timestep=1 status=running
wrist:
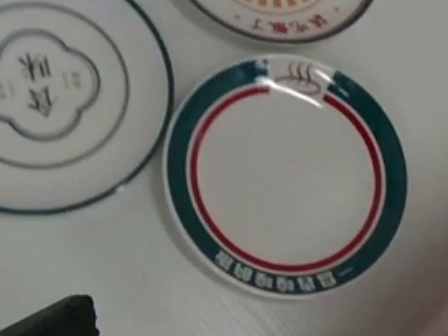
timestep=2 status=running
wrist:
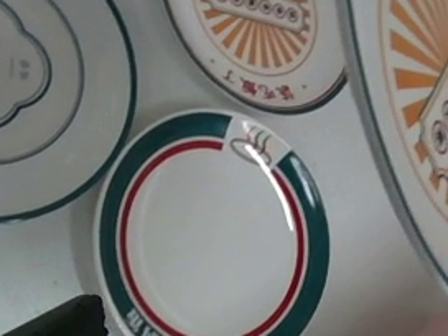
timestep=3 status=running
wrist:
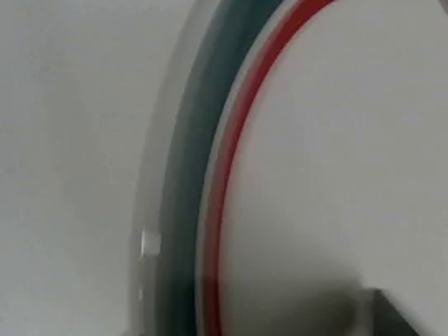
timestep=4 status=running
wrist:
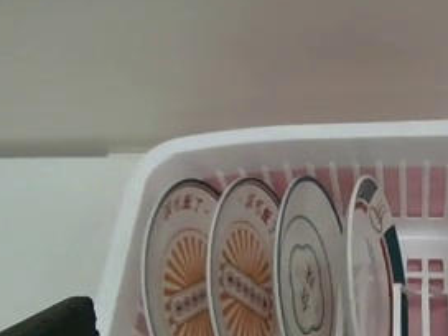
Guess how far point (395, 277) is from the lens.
Depth: 543 mm.
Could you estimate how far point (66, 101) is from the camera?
Somewhere near 724 mm.
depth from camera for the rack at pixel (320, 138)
About 535 mm.
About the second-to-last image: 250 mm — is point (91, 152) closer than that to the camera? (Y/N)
N
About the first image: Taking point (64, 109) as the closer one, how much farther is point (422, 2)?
Point (422, 2) is 84 mm farther back.
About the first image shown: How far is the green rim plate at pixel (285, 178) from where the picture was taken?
It's 469 mm away.
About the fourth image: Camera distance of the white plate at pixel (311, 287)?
I'd estimate 496 mm.
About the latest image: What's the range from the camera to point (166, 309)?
Point (166, 309) sits about 493 mm away.
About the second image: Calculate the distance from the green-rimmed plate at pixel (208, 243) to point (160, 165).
60 mm
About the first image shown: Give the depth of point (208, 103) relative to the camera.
It's about 470 mm away.
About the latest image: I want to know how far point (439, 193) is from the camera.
564 mm or so.
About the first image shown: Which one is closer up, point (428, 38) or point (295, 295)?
That would be point (295, 295).
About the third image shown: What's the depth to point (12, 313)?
Estimated at 305 mm.
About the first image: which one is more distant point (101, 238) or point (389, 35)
That would be point (389, 35).
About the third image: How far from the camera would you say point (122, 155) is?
323 mm from the camera.
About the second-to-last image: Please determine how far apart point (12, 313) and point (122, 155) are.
They're about 89 mm apart.
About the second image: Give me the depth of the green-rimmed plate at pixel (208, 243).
Around 439 mm.
